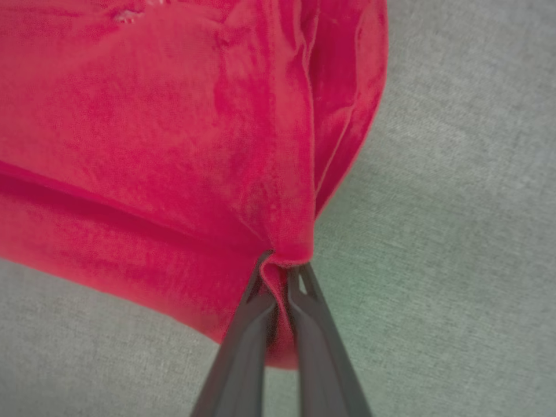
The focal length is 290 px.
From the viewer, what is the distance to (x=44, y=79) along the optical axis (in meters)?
0.112

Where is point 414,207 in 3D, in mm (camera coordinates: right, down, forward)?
(59, 0, 123)

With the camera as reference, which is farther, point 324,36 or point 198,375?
point 198,375

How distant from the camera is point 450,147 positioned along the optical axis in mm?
121

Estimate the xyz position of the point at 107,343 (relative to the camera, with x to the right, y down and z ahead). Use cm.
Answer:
(-8.4, 6.7, 13.7)

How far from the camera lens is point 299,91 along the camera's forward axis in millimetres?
99

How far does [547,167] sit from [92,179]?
0.646 ft

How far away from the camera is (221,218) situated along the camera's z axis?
11.0cm

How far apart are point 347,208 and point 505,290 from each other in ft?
0.270

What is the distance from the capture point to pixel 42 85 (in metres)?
0.112

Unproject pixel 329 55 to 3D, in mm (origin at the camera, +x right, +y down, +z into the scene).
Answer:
(19, -56, 103)

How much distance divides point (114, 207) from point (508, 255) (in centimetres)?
17.3

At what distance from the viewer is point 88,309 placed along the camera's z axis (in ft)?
0.437

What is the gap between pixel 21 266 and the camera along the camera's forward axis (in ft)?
0.426

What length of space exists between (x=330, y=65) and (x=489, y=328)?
0.135 metres

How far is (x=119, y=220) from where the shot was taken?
0.386ft

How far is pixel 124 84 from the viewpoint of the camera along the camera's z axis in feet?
0.363

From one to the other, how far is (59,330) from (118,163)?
93 millimetres

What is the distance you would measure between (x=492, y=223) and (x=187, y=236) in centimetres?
13.1
